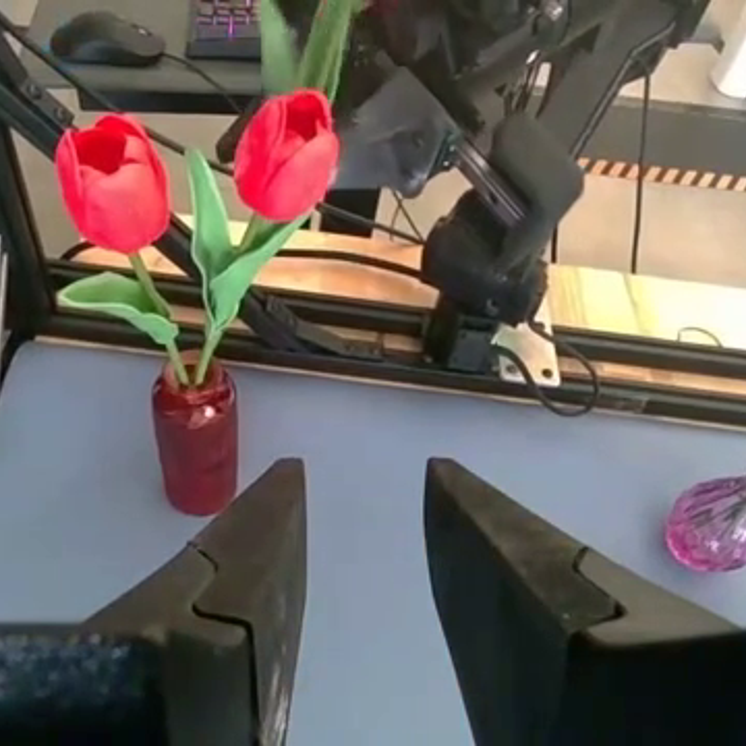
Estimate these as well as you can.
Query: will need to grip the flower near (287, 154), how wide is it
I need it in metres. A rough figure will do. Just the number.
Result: 0.04
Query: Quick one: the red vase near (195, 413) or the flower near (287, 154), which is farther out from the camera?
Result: red vase
